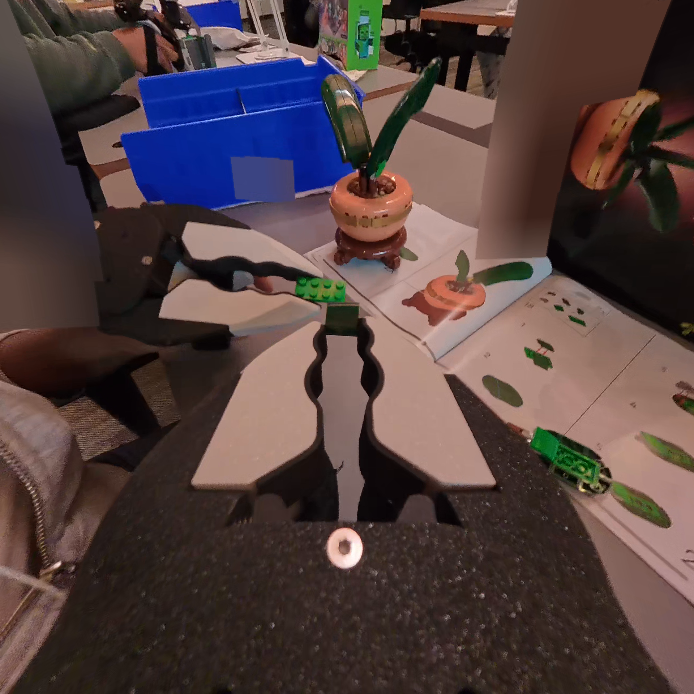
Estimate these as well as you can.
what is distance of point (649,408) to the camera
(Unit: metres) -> I'd say 0.211 metres.
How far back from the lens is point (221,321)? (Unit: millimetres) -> 169 millimetres or so.
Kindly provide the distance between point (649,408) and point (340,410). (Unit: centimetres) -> Close to 22.4 centimetres.
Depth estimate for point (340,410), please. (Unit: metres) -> 0.224 metres or so.
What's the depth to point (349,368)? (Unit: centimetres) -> 24.6 centimetres from the camera.
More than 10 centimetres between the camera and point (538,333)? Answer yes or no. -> Yes
